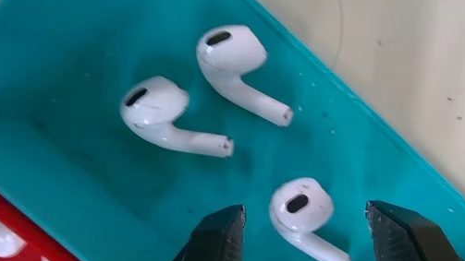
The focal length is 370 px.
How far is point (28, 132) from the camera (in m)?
0.113
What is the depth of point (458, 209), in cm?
12.8
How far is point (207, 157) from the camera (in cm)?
12.1
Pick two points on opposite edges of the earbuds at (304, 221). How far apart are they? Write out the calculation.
True span ≈ 2.8 cm
Edges: (292, 180), (317, 260)
Span in pixels = √((317 - 292)² + (260 - 180)²) = 84 px
